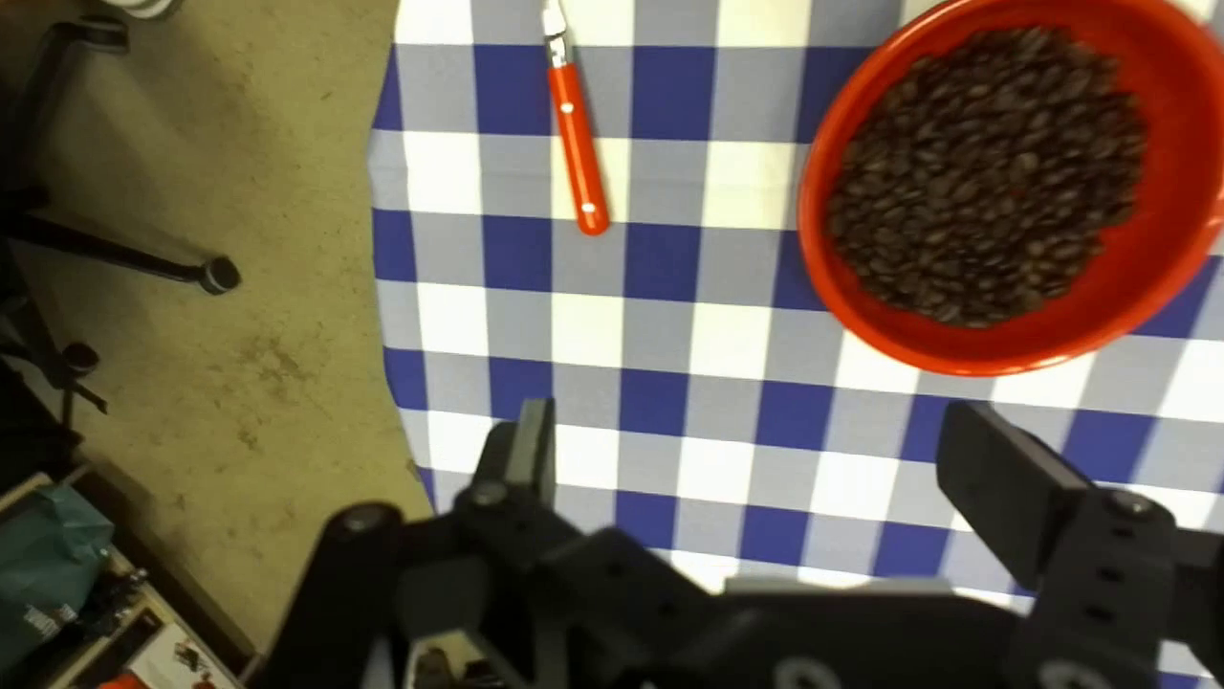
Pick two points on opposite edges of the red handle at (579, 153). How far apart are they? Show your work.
True size ≈ 8.3 cm
Endpoints: (562, 66), (596, 234)
Size in the image = √((596 − 562)² + (234 − 66)²) = 171 px
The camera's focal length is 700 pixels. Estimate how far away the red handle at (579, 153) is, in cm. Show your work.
Depth = focal length × true size ÷ size in the image = 700 × 8.3 ÷ 171 = 34.0 cm
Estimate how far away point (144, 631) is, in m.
1.618
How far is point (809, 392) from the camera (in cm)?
39.6
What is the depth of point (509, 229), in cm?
38.7
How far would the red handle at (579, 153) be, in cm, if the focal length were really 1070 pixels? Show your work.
Depth = focal length × true size ÷ size in the image = 1070 × 8.3 ÷ 171 = 51.9 cm
